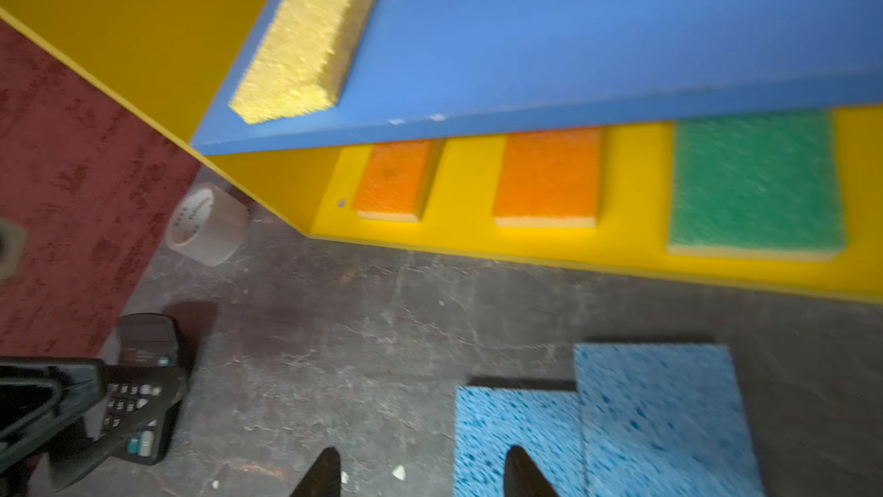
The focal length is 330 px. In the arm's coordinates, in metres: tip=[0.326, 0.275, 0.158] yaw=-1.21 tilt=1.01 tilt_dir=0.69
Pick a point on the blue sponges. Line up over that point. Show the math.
Blue sponges: pixel (641, 449)
Where the gripper would land: (517, 457)
Offset right in the image ≈ 0.068 m
Offset up in the image ≈ 0.004 m
Image right, in the arm's axes = (cos(yaw), sin(yaw)) = (cos(-1.21), sin(-1.21)) = (0.353, -0.936)
Image up, in the arm's axes = (-sin(yaw), cos(yaw)) = (0.936, 0.353)
Move = offset right * image right + offset up * image up = 0.068 * (0.353, -0.936) + 0.004 * (0.936, 0.353) = (0.028, -0.062) m
Goal = tip + move = (0.326, 0.275) + (0.028, -0.062) = (0.354, 0.213) m
Distance to move = sqrt(0.028^2 + (-0.062)^2) = 0.068 m
Lined up before moving (within 0.02 m)? 0.068 >= 0.02, so no
